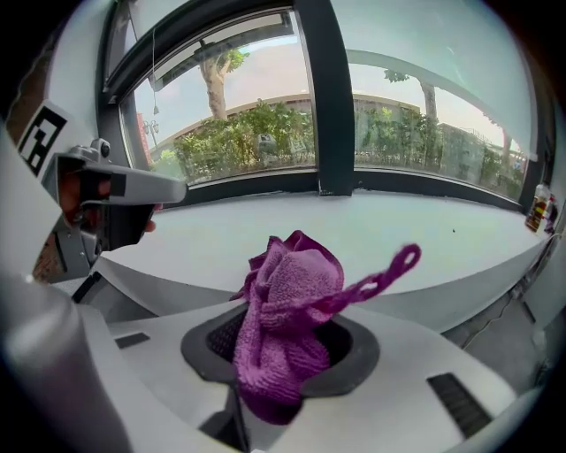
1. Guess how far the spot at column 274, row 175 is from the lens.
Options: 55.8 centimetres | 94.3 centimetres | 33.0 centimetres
33.0 centimetres
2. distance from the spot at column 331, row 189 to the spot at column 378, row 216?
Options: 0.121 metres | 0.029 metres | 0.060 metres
0.121 metres
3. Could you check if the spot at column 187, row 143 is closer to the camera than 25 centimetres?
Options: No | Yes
No
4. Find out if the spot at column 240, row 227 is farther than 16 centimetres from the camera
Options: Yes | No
Yes
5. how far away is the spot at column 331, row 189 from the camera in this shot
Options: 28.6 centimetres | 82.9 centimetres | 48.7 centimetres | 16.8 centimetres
28.6 centimetres
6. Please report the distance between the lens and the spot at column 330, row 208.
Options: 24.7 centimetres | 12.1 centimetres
24.7 centimetres
